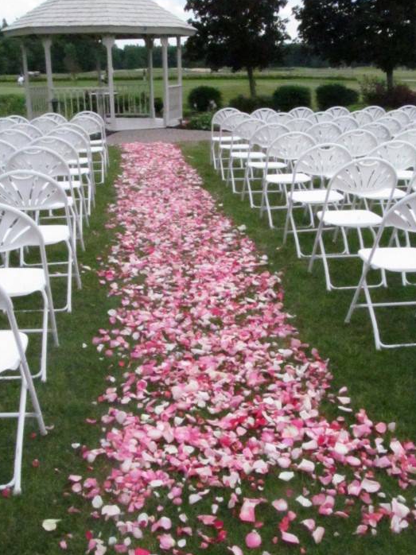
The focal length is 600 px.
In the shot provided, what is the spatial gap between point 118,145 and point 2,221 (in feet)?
40.1

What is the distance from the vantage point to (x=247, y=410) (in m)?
3.33

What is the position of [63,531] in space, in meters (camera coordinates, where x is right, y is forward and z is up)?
(-0.60, 2.50, -1.06)

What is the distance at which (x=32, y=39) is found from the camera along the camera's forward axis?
61.9 ft

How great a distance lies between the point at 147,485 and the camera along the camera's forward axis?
278 cm

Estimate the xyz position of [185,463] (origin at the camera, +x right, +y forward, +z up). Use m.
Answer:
(-0.11, 2.89, -0.90)

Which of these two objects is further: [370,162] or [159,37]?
[159,37]

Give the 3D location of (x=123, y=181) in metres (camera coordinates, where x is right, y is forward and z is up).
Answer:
(-1.44, 10.27, 1.63)

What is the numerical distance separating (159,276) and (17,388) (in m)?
2.08

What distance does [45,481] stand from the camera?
2799 millimetres

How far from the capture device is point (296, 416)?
3333 mm

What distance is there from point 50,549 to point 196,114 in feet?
66.8

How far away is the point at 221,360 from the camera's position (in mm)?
3891

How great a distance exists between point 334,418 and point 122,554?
4.65ft

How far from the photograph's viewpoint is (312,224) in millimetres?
6834

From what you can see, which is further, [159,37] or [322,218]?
[159,37]

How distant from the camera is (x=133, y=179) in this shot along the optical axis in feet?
34.3

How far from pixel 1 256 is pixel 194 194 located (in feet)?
12.7

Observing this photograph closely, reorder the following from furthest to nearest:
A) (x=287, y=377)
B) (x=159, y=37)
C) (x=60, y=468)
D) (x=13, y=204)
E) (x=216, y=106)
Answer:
1. (x=216, y=106)
2. (x=159, y=37)
3. (x=13, y=204)
4. (x=287, y=377)
5. (x=60, y=468)

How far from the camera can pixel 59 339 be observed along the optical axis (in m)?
4.27

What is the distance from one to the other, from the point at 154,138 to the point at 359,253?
502 inches

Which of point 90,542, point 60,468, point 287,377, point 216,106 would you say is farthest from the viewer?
point 216,106

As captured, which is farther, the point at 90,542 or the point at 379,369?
the point at 379,369
